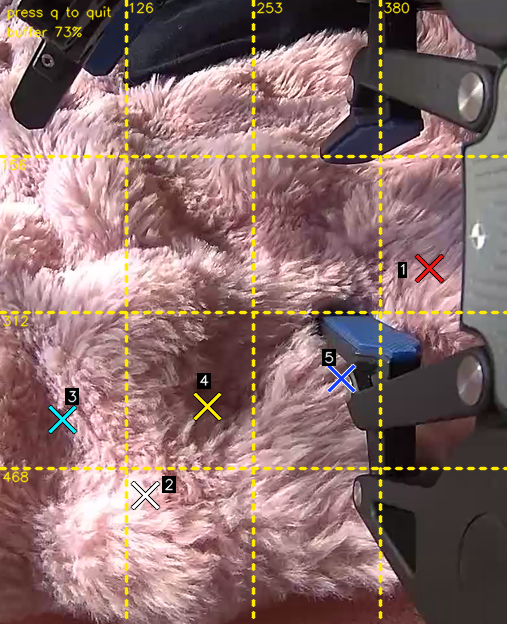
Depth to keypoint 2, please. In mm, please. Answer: 126
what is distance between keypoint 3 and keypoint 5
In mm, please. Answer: 90
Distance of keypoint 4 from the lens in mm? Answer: 137
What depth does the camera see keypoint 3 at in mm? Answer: 149
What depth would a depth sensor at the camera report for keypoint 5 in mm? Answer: 140
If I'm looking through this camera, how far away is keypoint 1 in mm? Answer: 143
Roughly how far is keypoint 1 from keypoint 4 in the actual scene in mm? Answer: 78
